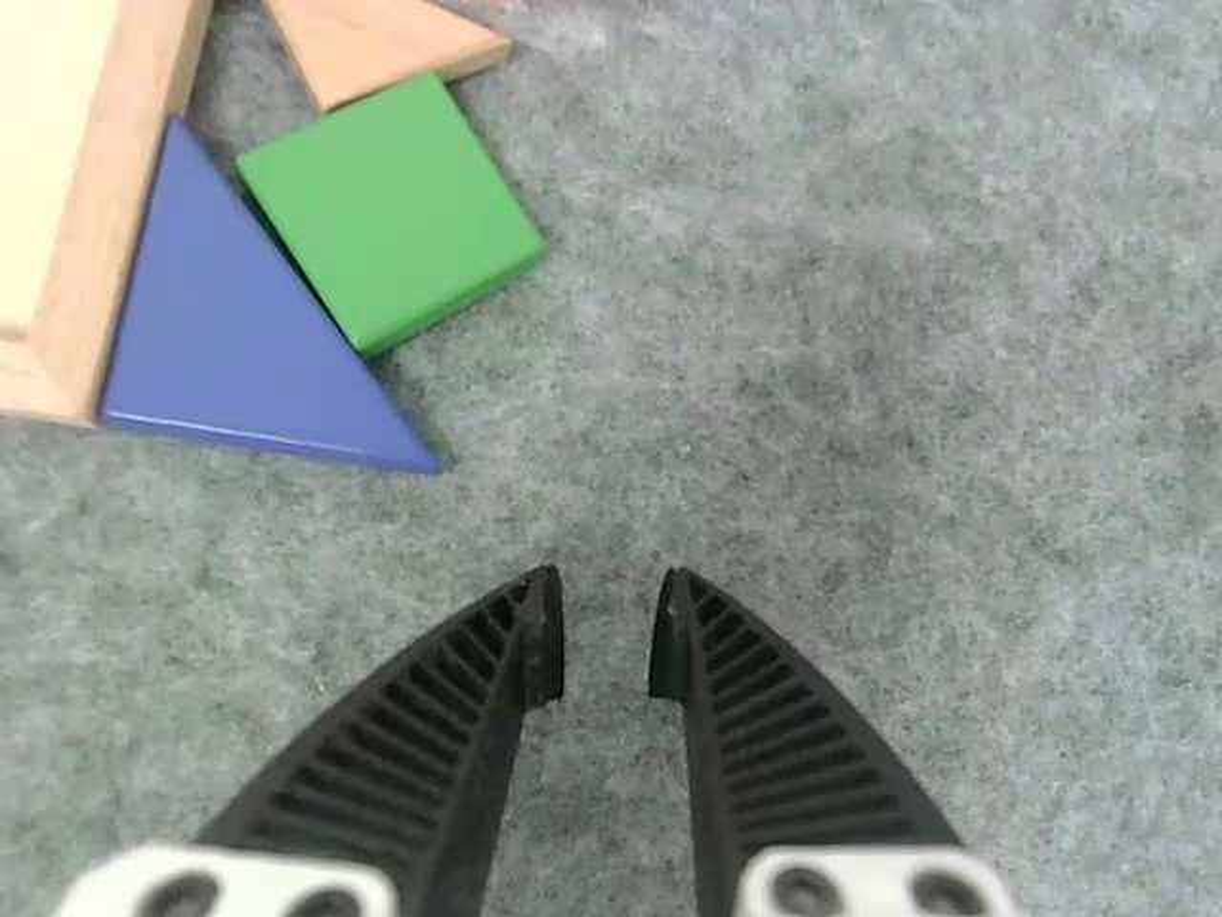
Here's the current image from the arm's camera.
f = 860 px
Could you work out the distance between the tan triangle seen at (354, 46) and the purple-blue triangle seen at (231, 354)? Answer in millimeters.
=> Around 55 millimeters
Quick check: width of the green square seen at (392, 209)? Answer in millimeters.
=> Around 35 millimeters
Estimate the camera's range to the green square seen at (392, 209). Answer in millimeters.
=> Around 137 millimeters
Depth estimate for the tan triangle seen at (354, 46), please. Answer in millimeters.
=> Around 141 millimeters
